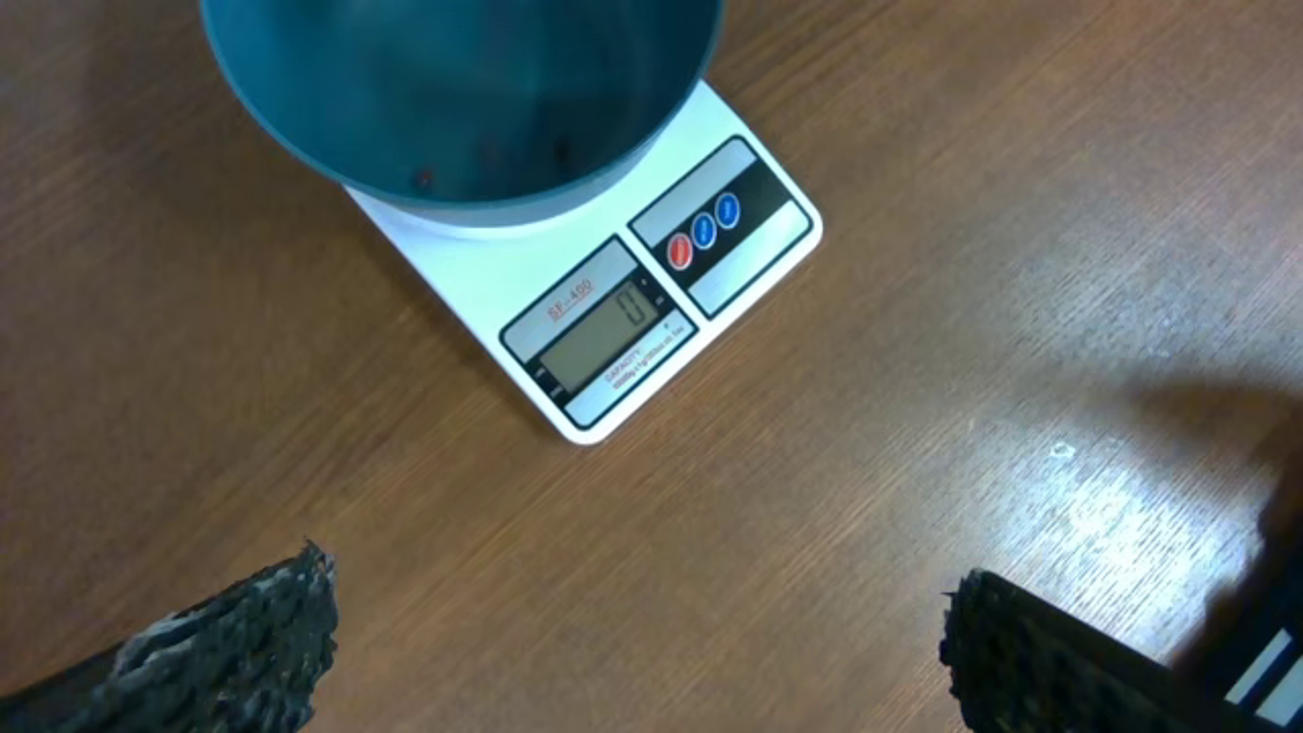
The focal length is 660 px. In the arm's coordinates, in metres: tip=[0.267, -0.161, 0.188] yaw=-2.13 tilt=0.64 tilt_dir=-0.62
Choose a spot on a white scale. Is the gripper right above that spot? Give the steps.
White scale: at (595, 298)
Going straight down, the gripper lands at: (628, 525)
Gap right in the image: about -0.016 m
Gap up in the image: about 0.096 m
Image right, in the arm's axes = (cos(yaw), sin(yaw)) = (cos(-2.13), sin(-2.13)) = (-0.531, -0.848)
Image up, in the arm's axes = (-sin(yaw), cos(yaw)) = (0.848, -0.531)
Move = gap right * image right + gap up * image up = -0.016 * (-0.531, -0.848) + 0.096 * (0.848, -0.531) = (0.090, -0.037) m
Target = tip + move = (0.267, -0.161) + (0.090, -0.037) = (0.357, -0.198) m
Distance to move = sqrt(0.090^2 + (-0.037)^2) = 0.097 m
Lined up (within 0.02 m)? 0.097 >= 0.02, so no
